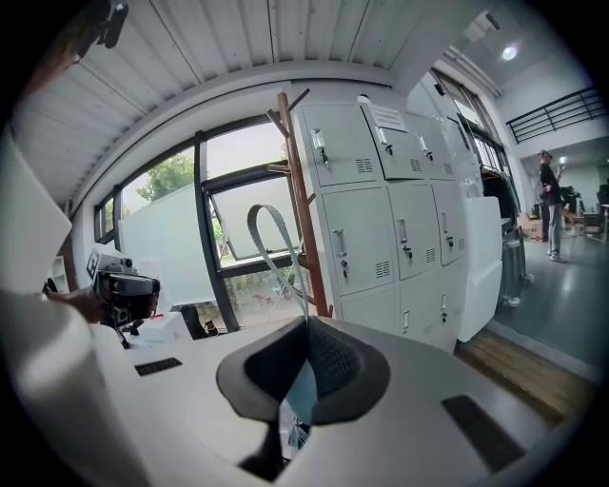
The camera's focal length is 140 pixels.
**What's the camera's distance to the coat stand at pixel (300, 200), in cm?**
38.7

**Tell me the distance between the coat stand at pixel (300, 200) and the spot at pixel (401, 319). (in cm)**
74.4

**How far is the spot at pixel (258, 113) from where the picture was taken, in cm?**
120.1

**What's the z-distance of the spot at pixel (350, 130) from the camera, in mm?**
545

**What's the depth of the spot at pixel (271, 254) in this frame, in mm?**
1519

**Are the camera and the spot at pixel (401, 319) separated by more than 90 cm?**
No

